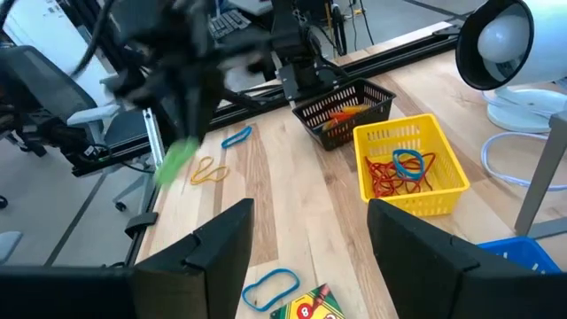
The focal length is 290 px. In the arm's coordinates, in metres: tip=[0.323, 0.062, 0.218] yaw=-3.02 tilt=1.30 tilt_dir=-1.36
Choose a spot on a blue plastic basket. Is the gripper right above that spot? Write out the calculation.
Blue plastic basket: pixel (520, 249)
Where the gripper would land: below the picture
Gap right in the picture ≈ 0.146 m
Gap up in the picture ≈ 0.077 m
Picture right, in the arm's axes = (cos(yaw), sin(yaw)) = (cos(-3.02), sin(-3.02)) = (-0.993, -0.121)
Picture up, in the arm's axes = (-sin(yaw), cos(yaw)) = (0.121, -0.993)
Move = gap right × picture right + gap up × picture up = 0.146 × (-0.993, -0.121) + 0.077 × (0.121, -0.993) = (-0.136, -0.094) m
New position = tip + move = (0.323, 0.062) + (-0.136, -0.094) = (0.187, -0.032) m
Distance to move = √((-0.136)² + (-0.094)²) = 0.165 m
Lined up (within 0.02 m)? 0.165 ≥ 0.02, so no
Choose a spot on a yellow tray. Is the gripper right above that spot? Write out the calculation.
Yellow tray: pixel (412, 133)
Where the gripper would land: below the picture
Gap right in the picture ≈ 0.130 m
Gap up in the picture ≈ 0.293 m
Picture right, in the arm's axes = (cos(yaw), sin(yaw)) = (cos(-3.02), sin(-3.02)) = (-0.993, -0.121)
Picture up, in the arm's axes = (-sin(yaw), cos(yaw)) = (0.121, -0.993)
Move = gap right × picture right + gap up × picture up = 0.130 × (-0.993, -0.121) + 0.293 × (0.121, -0.993) = (-0.094, -0.307) m
New position = tip + move = (0.323, 0.062) + (-0.094, -0.307) = (0.229, -0.245) m
Distance to move = √((-0.094)² + (-0.307)²) = 0.321 m
Lined up (within 0.02 m)? 0.321 ≥ 0.02, so no
